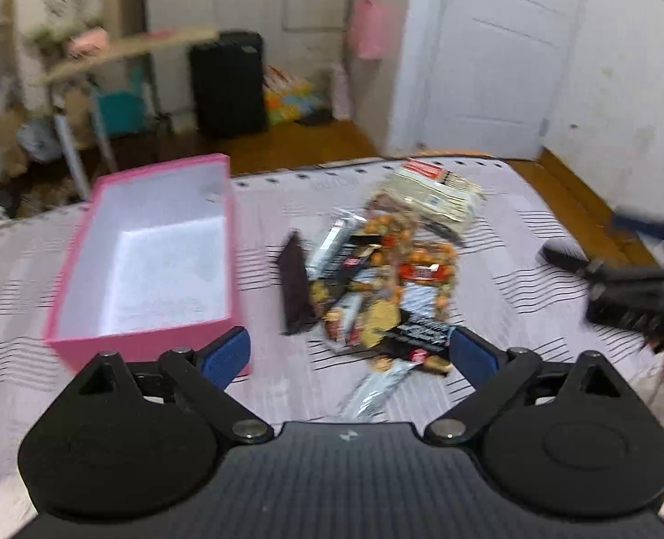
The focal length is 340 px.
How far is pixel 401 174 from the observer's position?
0.547 m

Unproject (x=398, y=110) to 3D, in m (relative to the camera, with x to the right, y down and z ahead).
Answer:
(0.286, -0.689, 1.331)

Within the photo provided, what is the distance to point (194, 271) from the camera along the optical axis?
17.59 inches

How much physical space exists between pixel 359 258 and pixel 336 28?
169.5cm

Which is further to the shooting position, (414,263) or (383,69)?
(383,69)

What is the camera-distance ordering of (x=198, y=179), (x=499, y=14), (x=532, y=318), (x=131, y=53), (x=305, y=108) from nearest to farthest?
(x=532, y=318) < (x=198, y=179) < (x=131, y=53) < (x=499, y=14) < (x=305, y=108)

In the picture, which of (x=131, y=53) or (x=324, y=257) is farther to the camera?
(x=131, y=53)

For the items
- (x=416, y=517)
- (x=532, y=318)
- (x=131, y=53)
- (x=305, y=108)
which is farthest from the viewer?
(x=305, y=108)

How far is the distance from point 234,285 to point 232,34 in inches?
58.13

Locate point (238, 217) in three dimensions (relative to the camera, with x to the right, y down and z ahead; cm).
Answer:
(-14.9, -8.1, 52.1)

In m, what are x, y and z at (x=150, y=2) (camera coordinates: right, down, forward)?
(-0.869, -1.220, 1.027)

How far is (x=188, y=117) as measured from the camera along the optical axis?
1.570 m

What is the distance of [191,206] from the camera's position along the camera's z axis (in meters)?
0.497

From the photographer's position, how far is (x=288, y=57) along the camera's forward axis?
1.557 meters

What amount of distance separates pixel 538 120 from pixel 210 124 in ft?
5.673

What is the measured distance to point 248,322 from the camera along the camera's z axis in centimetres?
39.6

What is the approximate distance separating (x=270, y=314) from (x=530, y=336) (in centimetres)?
33.3

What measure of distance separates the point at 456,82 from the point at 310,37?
2.732 ft

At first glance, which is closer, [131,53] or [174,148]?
[131,53]

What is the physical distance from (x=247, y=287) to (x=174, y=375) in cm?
35.6

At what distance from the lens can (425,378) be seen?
35.1 cm

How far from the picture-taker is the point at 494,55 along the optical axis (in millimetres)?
1165

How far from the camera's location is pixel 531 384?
7.8 centimetres
